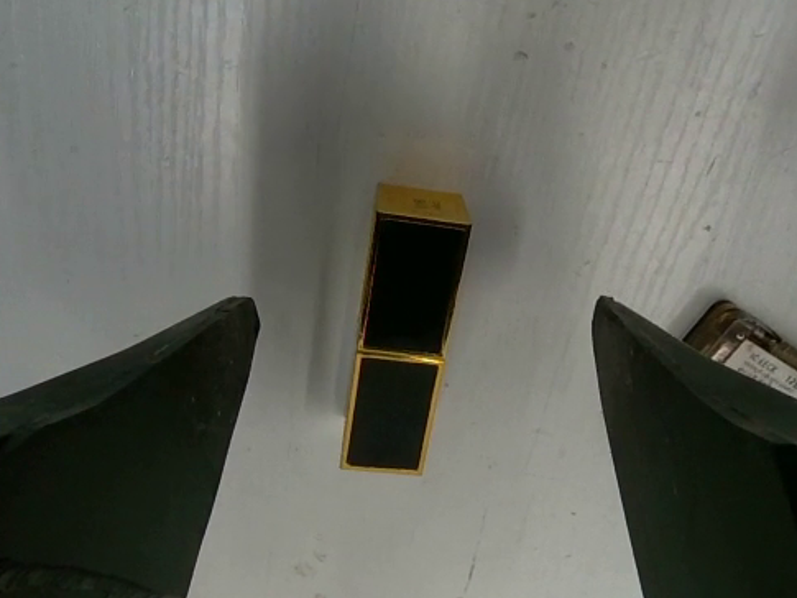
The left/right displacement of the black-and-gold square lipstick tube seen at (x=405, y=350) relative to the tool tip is 0.005 m to the left.
